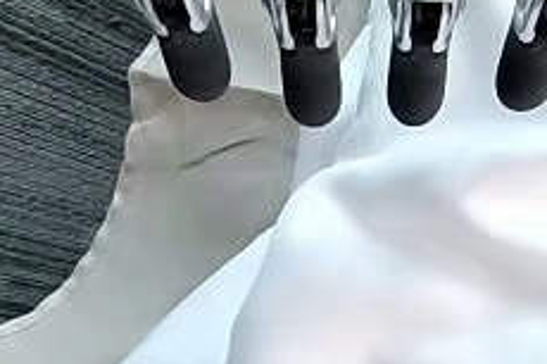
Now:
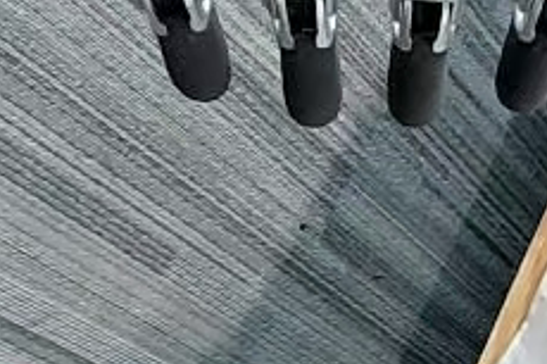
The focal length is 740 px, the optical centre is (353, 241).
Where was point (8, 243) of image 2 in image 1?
out of view
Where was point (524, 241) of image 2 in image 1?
out of view
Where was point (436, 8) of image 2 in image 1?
on the gripper
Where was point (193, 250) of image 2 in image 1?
out of view
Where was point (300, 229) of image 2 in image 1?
out of view
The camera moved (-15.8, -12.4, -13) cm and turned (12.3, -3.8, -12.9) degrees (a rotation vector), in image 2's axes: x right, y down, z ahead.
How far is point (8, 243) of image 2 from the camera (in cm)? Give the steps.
Same point in image 1: out of view, so can't triangulate
Estimated depth ~ 59.3 cm
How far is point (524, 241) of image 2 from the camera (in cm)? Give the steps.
Same point in image 1: out of view, so can't triangulate
Estimated depth ~ 96.3 cm
